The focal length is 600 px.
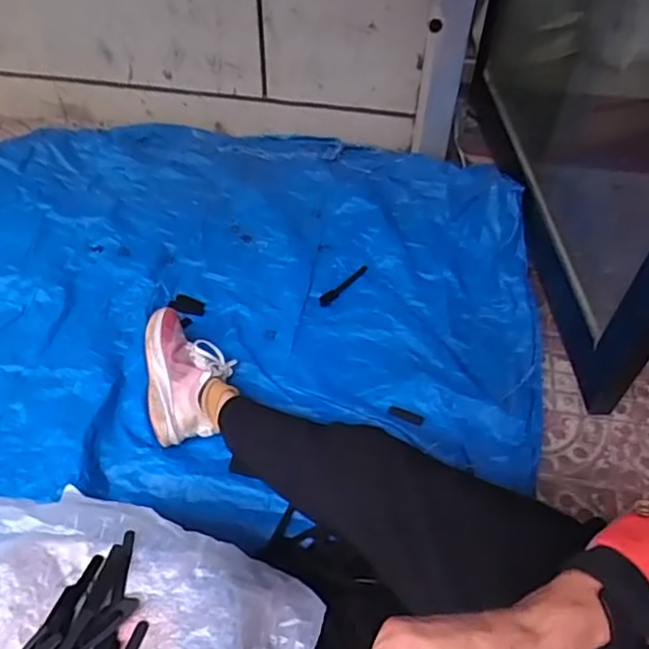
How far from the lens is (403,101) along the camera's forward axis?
4.966 feet

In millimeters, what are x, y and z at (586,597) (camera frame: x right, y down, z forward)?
(136, 141, 311)

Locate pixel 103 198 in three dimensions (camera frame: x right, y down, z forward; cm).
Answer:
(-49.0, -27.8, 133.7)

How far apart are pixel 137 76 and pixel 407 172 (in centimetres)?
65.8

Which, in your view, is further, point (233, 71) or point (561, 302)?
point (233, 71)

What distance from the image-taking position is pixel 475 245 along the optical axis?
1.275m

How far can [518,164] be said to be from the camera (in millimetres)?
1532

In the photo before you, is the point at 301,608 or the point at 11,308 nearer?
the point at 301,608

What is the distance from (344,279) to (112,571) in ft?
2.491

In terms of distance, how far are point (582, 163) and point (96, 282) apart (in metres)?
1.171

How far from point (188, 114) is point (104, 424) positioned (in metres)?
0.852

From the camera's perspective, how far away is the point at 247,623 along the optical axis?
554mm

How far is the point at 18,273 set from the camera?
1.162m

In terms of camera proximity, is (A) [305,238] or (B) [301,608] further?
(A) [305,238]

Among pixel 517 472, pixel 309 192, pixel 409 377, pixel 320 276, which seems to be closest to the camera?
pixel 517 472

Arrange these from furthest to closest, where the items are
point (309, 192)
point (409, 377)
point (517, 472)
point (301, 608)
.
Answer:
point (309, 192) → point (409, 377) → point (517, 472) → point (301, 608)

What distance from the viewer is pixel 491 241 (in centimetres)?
125.0

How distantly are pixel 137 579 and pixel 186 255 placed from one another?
78.4cm

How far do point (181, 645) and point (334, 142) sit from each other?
1.230m

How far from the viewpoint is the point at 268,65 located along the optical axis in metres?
1.369

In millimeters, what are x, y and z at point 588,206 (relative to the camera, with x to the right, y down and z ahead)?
(610, -272, 1423)

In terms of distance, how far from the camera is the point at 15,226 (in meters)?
1.239

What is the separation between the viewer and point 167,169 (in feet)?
4.568
